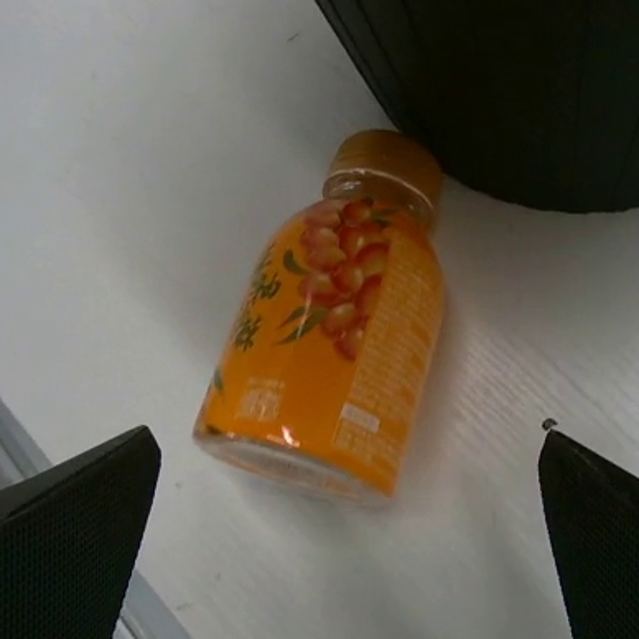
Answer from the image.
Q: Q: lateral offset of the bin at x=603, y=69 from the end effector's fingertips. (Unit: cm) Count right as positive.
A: 5.6
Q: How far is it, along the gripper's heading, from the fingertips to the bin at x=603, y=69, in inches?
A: 2.3
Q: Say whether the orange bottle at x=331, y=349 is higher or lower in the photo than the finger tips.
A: higher
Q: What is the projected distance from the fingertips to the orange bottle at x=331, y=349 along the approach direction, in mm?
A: 34
